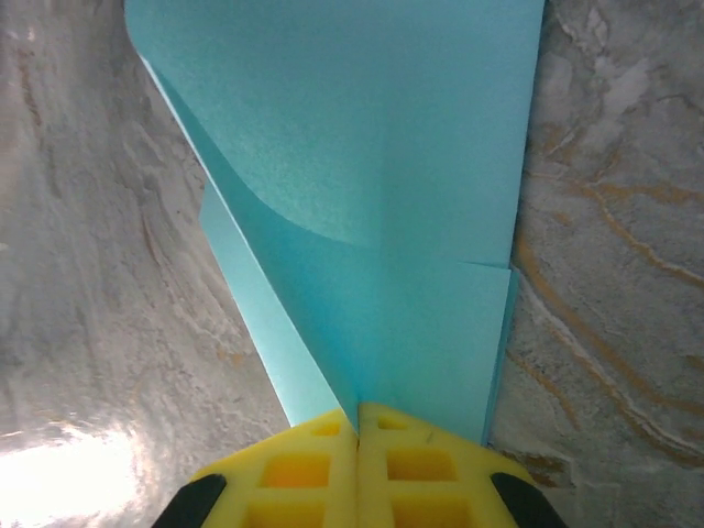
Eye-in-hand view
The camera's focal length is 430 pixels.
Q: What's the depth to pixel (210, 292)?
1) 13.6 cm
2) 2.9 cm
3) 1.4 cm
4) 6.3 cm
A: 1) 13.6 cm
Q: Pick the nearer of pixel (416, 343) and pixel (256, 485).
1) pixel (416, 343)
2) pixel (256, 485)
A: 2) pixel (256, 485)
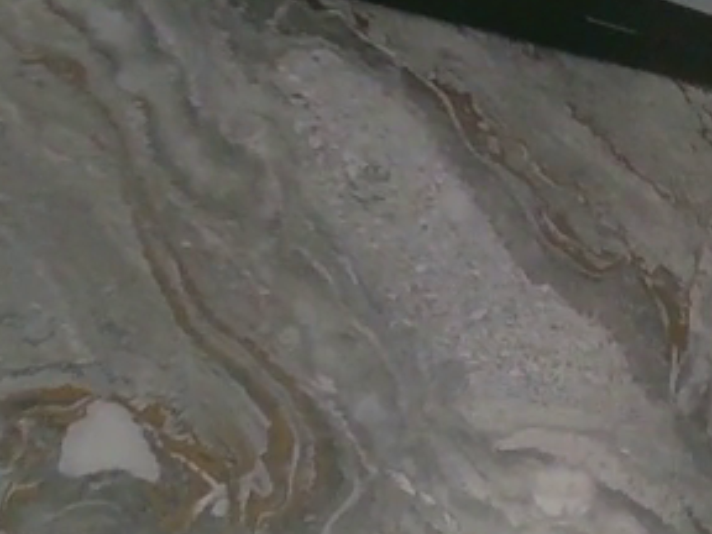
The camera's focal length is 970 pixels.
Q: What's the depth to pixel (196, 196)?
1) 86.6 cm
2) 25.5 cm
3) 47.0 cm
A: 2) 25.5 cm
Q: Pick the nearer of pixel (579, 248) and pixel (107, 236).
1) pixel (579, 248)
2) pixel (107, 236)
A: 2) pixel (107, 236)
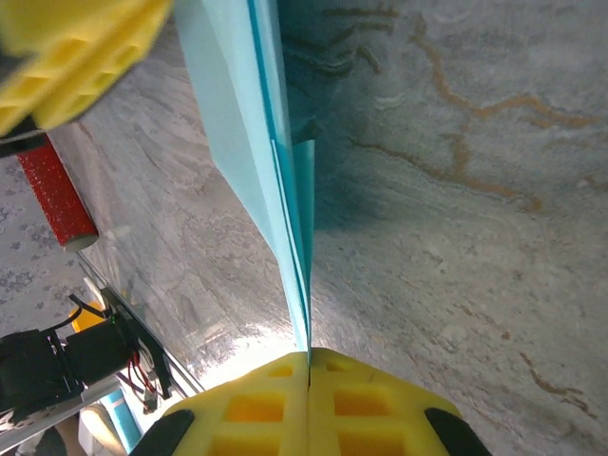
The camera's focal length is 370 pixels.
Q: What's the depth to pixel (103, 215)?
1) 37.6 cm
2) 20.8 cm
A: 1) 37.6 cm
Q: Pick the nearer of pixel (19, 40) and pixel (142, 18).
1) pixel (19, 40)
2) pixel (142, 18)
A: 1) pixel (19, 40)
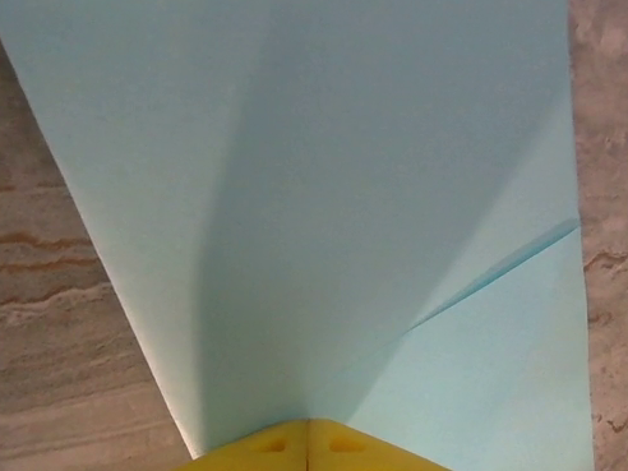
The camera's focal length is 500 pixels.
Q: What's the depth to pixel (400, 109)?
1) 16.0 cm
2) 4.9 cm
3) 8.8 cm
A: 3) 8.8 cm
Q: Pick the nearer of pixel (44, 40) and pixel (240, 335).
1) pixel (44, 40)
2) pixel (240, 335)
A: 1) pixel (44, 40)
